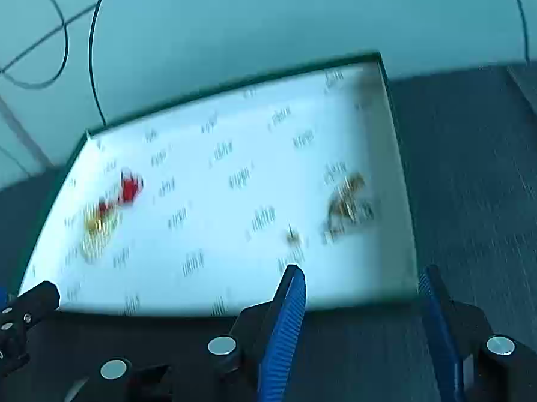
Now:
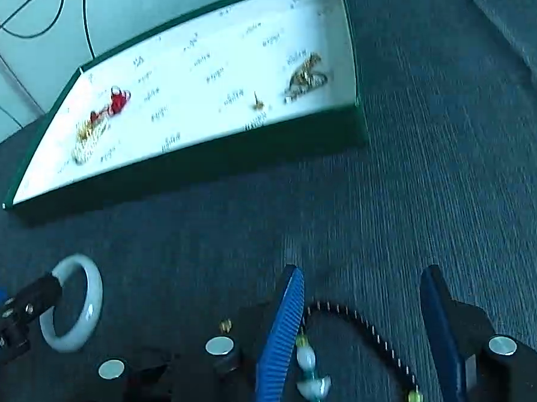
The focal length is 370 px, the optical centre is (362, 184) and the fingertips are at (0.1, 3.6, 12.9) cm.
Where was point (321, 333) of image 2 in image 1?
out of view
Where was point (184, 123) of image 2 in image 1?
[206, 242]
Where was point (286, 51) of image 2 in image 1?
[322, 160]
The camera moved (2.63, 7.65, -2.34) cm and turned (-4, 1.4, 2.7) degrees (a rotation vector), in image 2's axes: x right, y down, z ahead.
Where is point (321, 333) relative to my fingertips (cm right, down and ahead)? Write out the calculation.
In image 1: out of view, so can't triangulate
Depth ≈ 15.5 cm
Right of the camera ≈ -1.8 cm
Down from the camera ≈ 6.7 cm
From the fingertips = (right, down, depth) - fingertips = (-1.8, 6.7, 15.5) - (0.1, 3.6, 12.9) = (-1.9, 3.1, 2.6) cm
Would the fingertips close on that exact spot? no
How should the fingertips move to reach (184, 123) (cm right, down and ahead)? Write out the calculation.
In image 1: (206, 242)
Lens distortion: too large to triangulate
Depth ≈ 26.2 cm
Right of the camera ≈ -13.9 cm
Down from the camera ≈ -4.8 cm
From the fingertips = (right, down, depth) - fingertips = (-13.9, -4.8, 26.2) - (0.1, 3.6, 12.9) = (-14.0, -8.4, 13.3) cm
Would the fingertips close on that exact spot? no
